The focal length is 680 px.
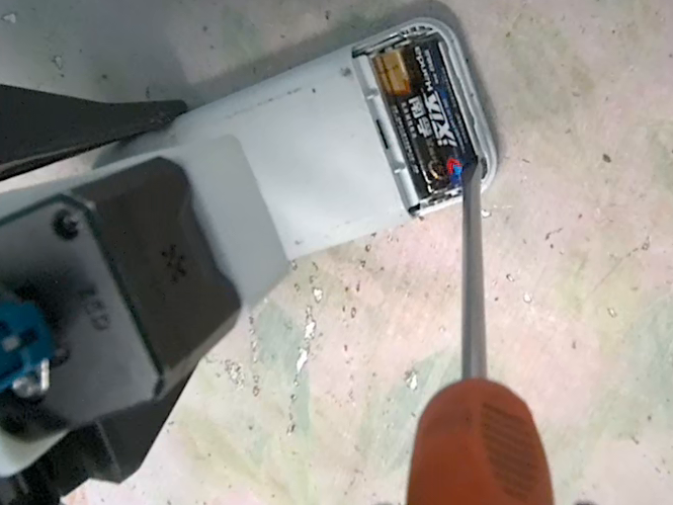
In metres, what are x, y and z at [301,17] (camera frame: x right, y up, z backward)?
(-0.010, 0.072, -0.223)

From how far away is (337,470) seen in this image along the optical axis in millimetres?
272

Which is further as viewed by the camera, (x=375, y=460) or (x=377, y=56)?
(x=375, y=460)

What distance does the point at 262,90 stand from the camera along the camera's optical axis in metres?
0.219

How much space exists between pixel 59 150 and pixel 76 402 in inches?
3.80

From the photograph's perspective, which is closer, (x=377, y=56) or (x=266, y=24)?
(x=377, y=56)

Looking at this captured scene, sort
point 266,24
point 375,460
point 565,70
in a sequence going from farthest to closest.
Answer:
point 375,460 > point 266,24 > point 565,70

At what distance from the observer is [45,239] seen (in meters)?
0.108

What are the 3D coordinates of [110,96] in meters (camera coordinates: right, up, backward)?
(-0.077, 0.053, -0.257)

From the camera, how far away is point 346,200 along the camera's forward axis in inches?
8.67

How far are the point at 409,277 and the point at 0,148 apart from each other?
0.402 ft

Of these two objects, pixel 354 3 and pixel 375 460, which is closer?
pixel 354 3

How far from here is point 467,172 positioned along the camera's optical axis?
0.209 metres

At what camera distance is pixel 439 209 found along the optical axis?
226 mm

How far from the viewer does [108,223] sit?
0.351 ft

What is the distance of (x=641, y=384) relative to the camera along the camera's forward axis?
0.219 metres

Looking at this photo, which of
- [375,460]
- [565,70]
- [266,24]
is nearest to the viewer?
[565,70]

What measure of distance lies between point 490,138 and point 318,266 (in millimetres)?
76

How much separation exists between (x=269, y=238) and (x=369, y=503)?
15.9 centimetres

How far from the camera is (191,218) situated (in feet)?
0.402

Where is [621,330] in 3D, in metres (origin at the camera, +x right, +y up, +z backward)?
(0.094, -0.024, -0.216)

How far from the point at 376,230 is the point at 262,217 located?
8.9cm
